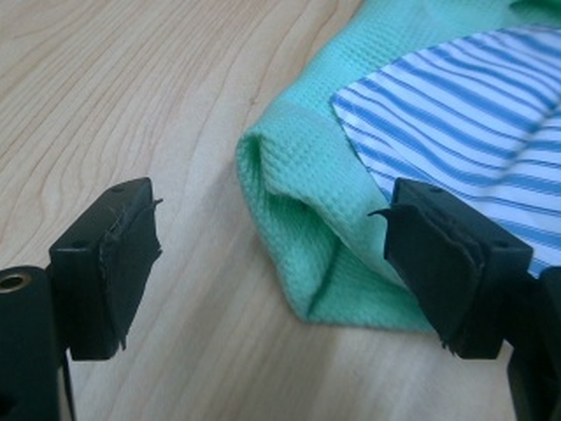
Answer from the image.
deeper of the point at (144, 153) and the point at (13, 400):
the point at (144, 153)
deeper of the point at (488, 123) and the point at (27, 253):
the point at (488, 123)
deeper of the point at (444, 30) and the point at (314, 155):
the point at (444, 30)
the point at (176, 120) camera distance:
15.9cm
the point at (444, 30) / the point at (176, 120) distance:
12.3cm
